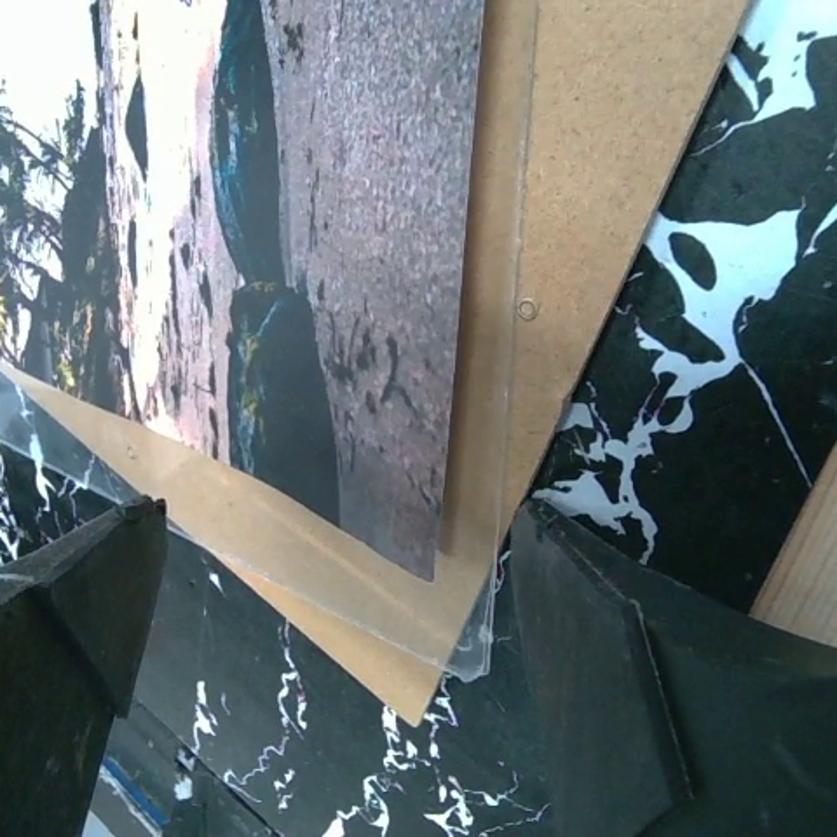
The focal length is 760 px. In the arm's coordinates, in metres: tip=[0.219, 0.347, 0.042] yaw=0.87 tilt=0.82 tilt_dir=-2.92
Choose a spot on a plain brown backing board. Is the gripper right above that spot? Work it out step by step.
Plain brown backing board: pixel (598, 70)
Spot straight below the gripper: (405, 472)
Gap right in the picture ≈ 0.036 m
Gap up in the picture ≈ 0.080 m
Picture right, in the arm's axes = (cos(yaw), sin(yaw)) = (cos(0.87), sin(0.87)) = (0.645, 0.764)
Picture up, in the arm's axes = (-sin(yaw), cos(yaw)) = (-0.764, 0.645)
Move = gap right × picture right + gap up × picture up = 0.036 × (0.645, 0.764) + 0.080 × (-0.764, 0.645) = (-0.038, 0.079) m
New position = tip + move = (0.219, 0.347) + (-0.038, 0.079) = (0.181, 0.426) m
Length of the move = √((-0.038)² + 0.079²) = 0.088 m
Lined up (within 0.02 m)? 0.088 ≥ 0.02, so no
